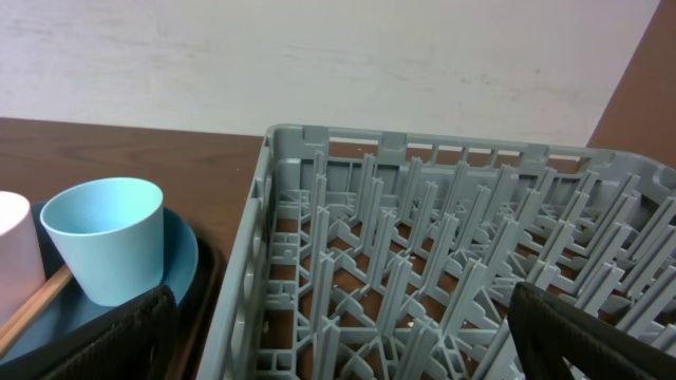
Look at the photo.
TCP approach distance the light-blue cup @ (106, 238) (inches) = 4.6
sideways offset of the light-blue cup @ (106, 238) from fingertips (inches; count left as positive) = 6.0
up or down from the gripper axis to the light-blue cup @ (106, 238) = down
